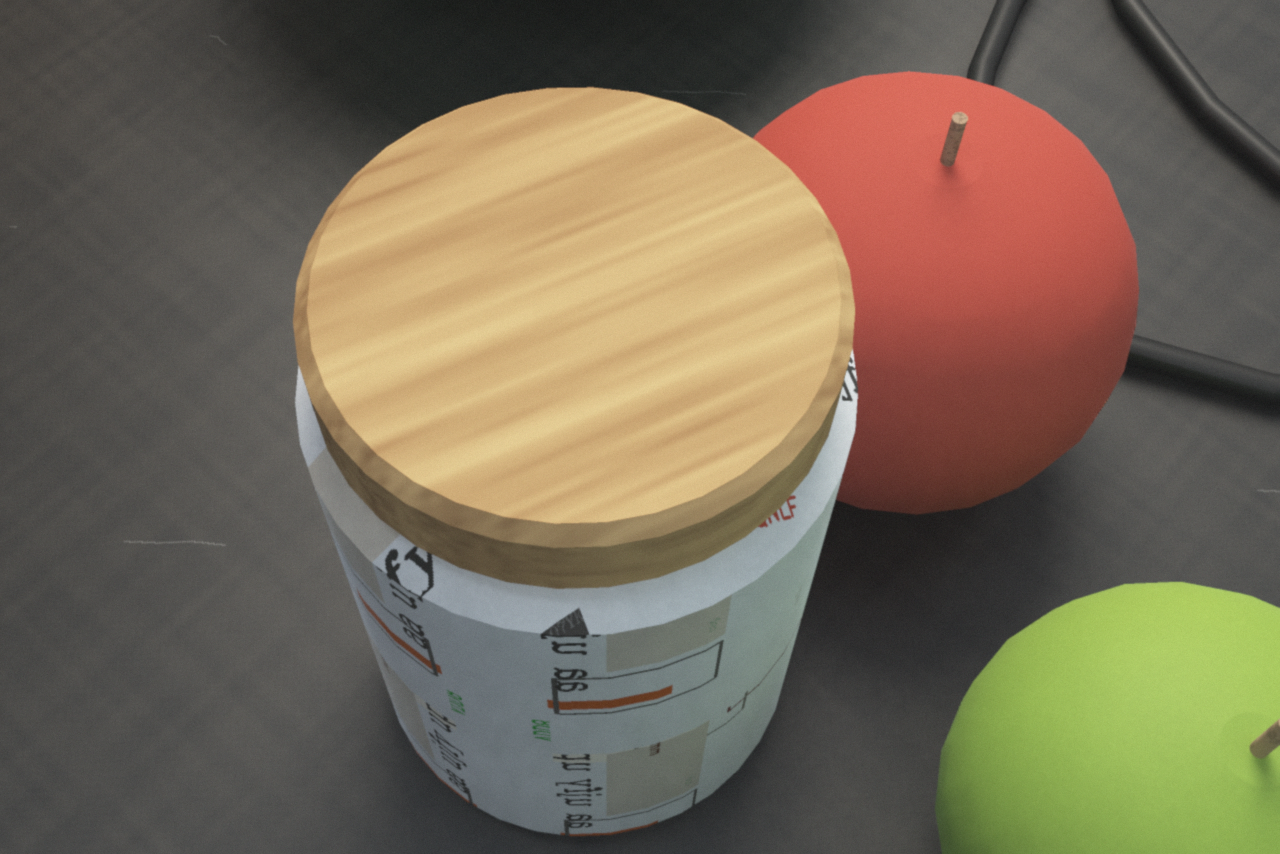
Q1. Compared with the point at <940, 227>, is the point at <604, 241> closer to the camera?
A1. yes

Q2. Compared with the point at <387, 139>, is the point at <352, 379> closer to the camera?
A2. yes

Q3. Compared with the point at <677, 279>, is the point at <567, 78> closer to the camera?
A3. no

